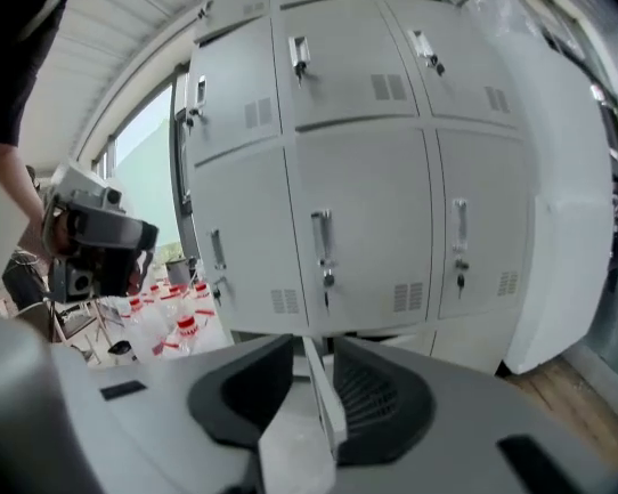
### Can you tell me which is farther away, pixel x=181, y=212 or pixel x=209, y=143?
pixel x=181, y=212

### depth from camera for pixel x=352, y=286
I need it in centimeters. No need to be exact.
35 cm

### distance camera pixel x=431, y=294
I need it in centimeters. No need to be exact.
33 cm

### What is the depth value of pixel x=244, y=106 in centimeters? No need to be exact.
34 cm

### What's the spatial distance between pixel x=244, y=106 and pixel x=452, y=348 in centimeters? No need to be exact.
82 cm

### camera to pixel x=452, y=348 distance pls
I need it in centimeters. No need to be exact.
33 cm

### How far off is pixel x=209, y=143 from pixel x=332, y=328 in centimeters? No need to be exact.
55 cm

